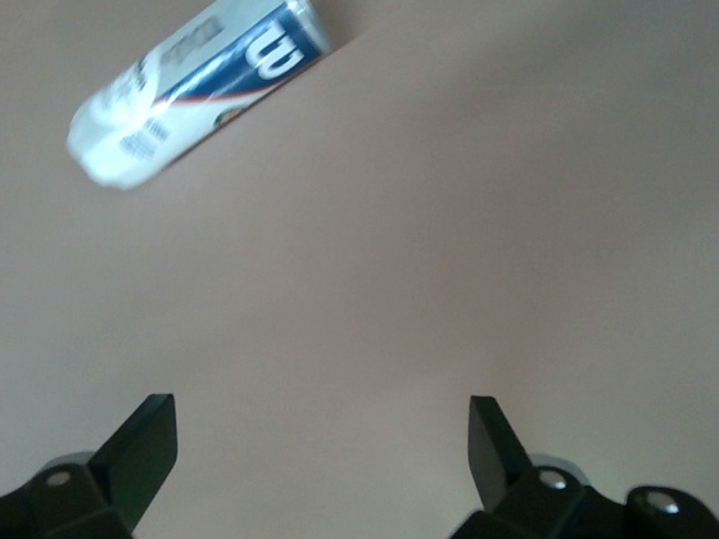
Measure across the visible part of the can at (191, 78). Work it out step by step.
Actual size ~ 7.2 cm
Opposite edges: (165, 40), (223, 124)
Size in pixels = sqrt((223 - 165)**2 + (124 - 40)**2) = 102 px
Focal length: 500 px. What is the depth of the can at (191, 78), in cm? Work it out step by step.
Distance from the camera = focal length * actual size / size in pixels = 500 * 7.2 / 102 = 35.3 cm
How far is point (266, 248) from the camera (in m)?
0.48
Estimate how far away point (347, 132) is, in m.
0.44
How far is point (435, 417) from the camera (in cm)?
54.2
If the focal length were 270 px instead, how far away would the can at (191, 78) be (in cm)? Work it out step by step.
Distance from the camera = focal length * actual size / size in pixels = 270 * 7.2 / 102 = 19.1 cm
